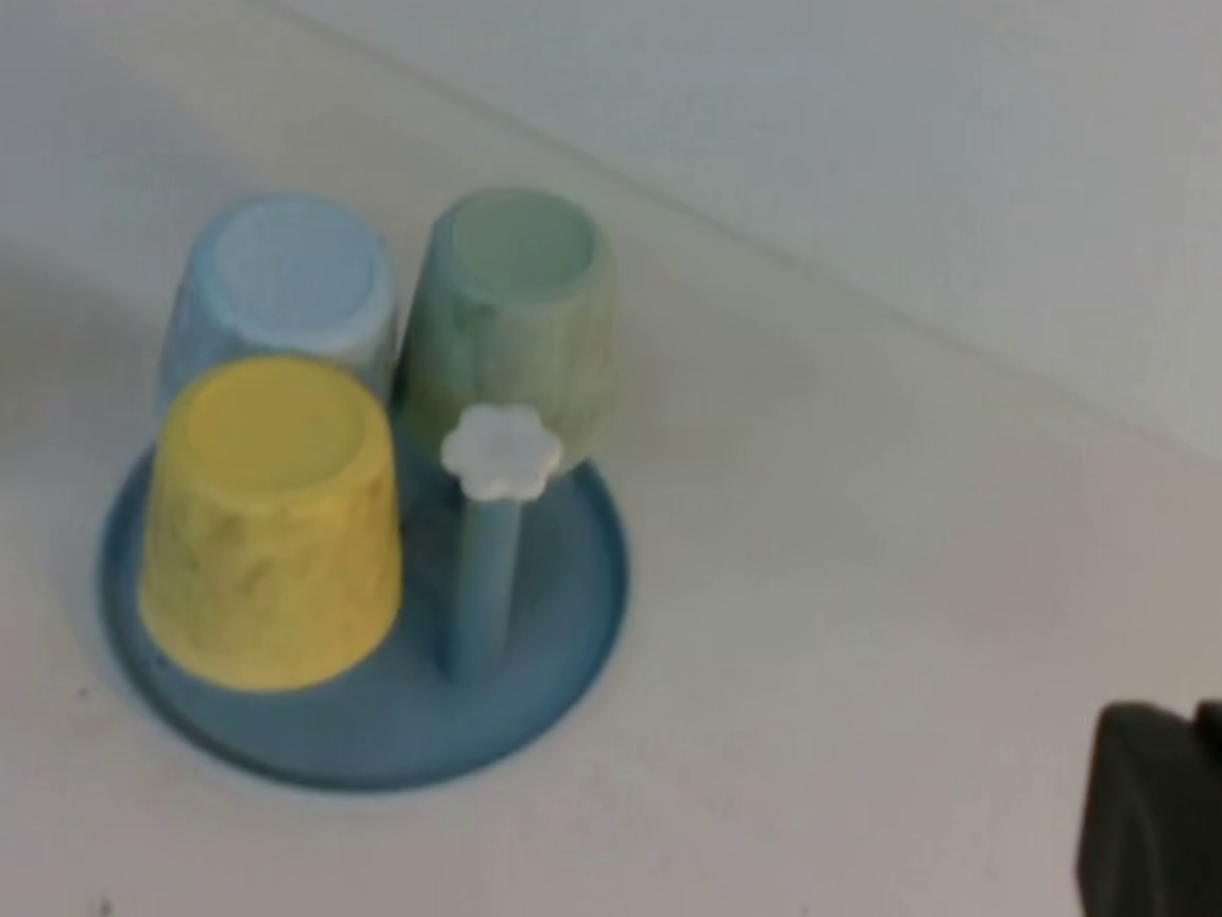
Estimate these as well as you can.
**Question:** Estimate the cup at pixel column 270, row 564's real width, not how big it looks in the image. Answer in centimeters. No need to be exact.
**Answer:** 7

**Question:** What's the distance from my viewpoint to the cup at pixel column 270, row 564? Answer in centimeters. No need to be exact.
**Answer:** 34

